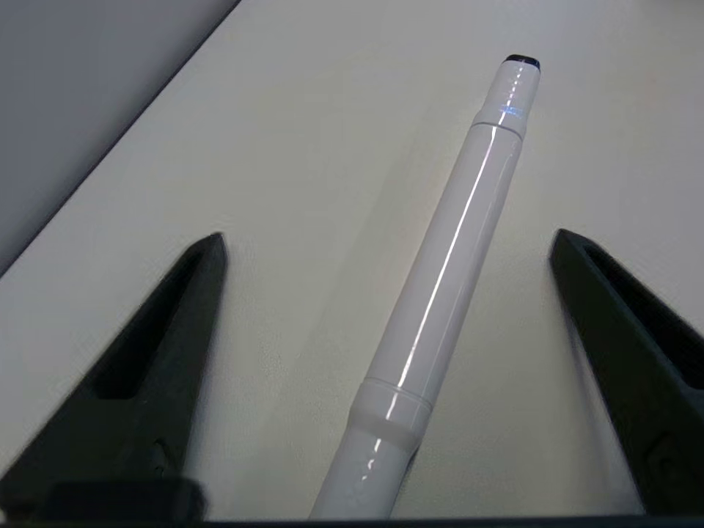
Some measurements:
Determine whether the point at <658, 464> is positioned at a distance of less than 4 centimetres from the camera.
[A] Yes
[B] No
[B]
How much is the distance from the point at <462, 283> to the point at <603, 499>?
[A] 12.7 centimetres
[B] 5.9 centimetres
[B]
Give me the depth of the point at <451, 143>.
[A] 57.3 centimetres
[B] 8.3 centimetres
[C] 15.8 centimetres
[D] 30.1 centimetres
[C]
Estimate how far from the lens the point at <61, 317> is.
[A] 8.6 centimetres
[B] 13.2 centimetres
[B]
